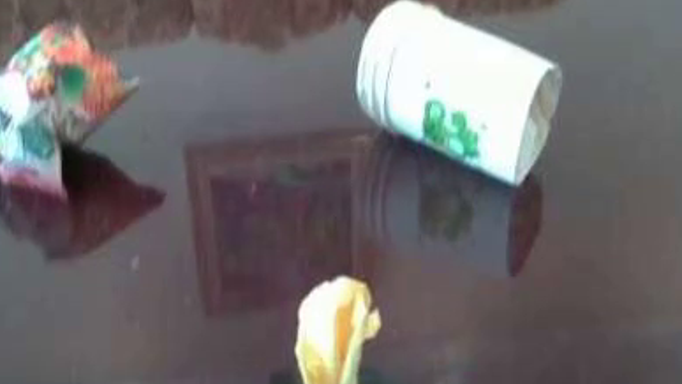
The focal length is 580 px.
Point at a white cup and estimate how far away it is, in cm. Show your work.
Location: (450, 87)
Opposite edges: (364, 47), (548, 131)
Apparent span = sqrt((548 - 364)^2 + (131 - 47)^2) = 202 px
Physical span ≈ 12.2 cm
Depth = focal length * physical span / apparent span = 580 * 12.2 / 202 = 35.0 cm
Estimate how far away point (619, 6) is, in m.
0.58
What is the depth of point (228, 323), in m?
0.29
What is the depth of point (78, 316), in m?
0.30
